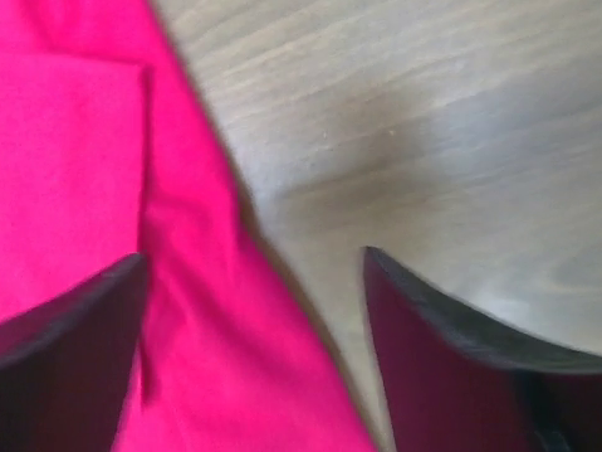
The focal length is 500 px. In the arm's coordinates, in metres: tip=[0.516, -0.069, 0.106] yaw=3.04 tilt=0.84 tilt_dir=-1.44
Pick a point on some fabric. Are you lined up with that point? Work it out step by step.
Fabric: at (43, 147)
Spot straight below the gripper: (297, 229)
Error right in the image ~ -0.119 m
Error up in the image ~ 0.037 m
Image right, in the arm's axes = (cos(yaw), sin(yaw)) = (cos(3.04), sin(3.04)) = (-0.995, 0.101)
Image up, in the arm's axes = (-sin(yaw), cos(yaw)) = (-0.101, -0.995)
Move = error right * image right + error up * image up = -0.119 * (-0.995, 0.101) + 0.037 * (-0.101, -0.995) = (0.115, -0.049) m
Goal = tip + move = (0.516, -0.069) + (0.115, -0.049) = (0.631, -0.118) m
Length of the move = sqrt(0.115**2 + (-0.049)**2) = 0.125 m
Lined up (within 0.02 m)? 0.125 >= 0.02, so no
